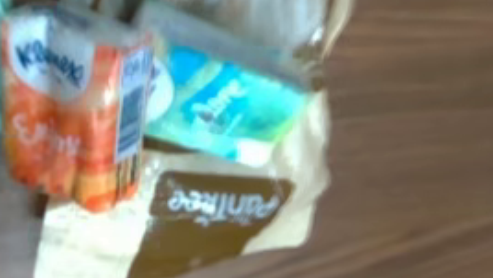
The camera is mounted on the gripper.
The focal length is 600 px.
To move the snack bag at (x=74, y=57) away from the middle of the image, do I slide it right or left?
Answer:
left
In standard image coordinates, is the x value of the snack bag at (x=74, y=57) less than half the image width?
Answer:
yes
